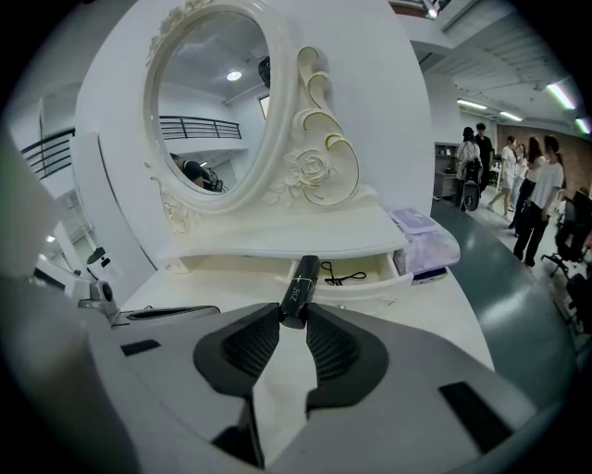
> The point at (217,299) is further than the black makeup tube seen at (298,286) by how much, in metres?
0.155
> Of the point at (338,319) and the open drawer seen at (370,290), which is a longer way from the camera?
open drawer seen at (370,290)
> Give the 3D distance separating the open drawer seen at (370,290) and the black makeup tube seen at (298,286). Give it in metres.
0.084
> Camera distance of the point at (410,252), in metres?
0.165
